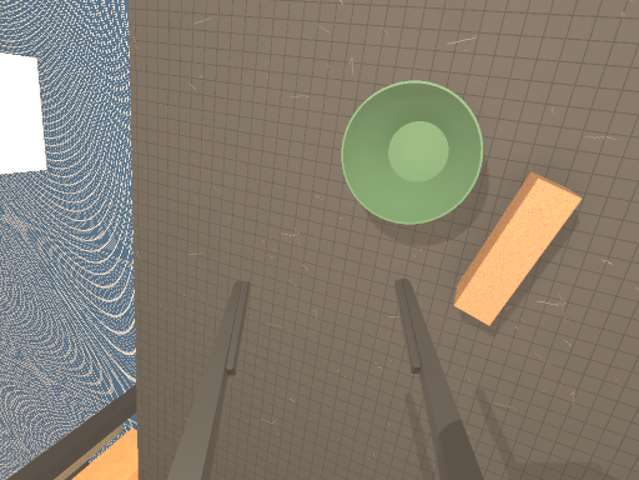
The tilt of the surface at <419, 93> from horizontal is 65°.
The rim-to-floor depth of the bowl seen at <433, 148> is 58 millimeters.
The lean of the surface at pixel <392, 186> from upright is 30°.
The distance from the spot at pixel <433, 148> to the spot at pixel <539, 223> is 122 millimeters.
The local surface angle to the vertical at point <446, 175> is 32°.
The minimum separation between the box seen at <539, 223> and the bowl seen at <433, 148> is 42 millimeters.
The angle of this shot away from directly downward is 27°.
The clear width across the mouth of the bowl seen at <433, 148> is 120 millimeters.
